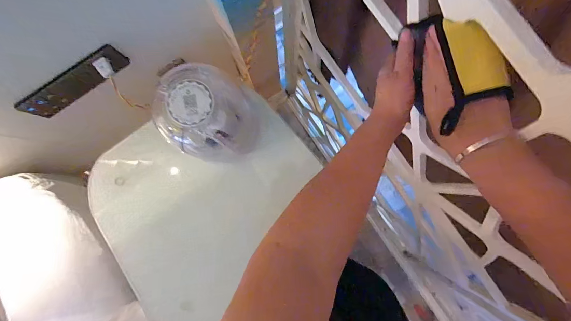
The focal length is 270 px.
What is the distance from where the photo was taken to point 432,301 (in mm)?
1157

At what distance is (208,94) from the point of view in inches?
18.35

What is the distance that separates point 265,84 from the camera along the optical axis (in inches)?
44.78

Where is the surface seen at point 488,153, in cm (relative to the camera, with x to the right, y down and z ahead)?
(22.8, -0.7, 30.5)

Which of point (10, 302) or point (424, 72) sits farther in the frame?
point (10, 302)

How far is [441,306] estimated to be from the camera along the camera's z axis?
1.139 m

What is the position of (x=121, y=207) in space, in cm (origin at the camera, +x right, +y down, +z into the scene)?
(-40.2, 11.4, 66.6)

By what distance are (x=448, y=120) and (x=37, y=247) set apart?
1.184 m

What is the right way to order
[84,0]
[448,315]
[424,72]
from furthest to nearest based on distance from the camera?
1. [448,315]
2. [84,0]
3. [424,72]

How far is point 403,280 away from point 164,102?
117.7 centimetres

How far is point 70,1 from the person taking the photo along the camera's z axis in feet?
2.472

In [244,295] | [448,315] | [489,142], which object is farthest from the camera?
[448,315]

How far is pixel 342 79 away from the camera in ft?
2.196

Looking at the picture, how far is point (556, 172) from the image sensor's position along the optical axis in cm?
27.3

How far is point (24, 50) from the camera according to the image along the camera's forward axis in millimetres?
777

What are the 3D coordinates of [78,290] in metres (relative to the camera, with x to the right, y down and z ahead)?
(-0.600, 0.377, 0.787)

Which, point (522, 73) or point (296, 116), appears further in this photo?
point (296, 116)

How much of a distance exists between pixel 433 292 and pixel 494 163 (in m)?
1.082

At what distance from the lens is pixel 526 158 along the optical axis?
0.946 feet

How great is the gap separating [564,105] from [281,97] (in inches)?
39.91

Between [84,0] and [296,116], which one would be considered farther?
[296,116]

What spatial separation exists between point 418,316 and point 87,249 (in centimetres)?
127.0

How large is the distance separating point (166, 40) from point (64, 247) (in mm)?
674
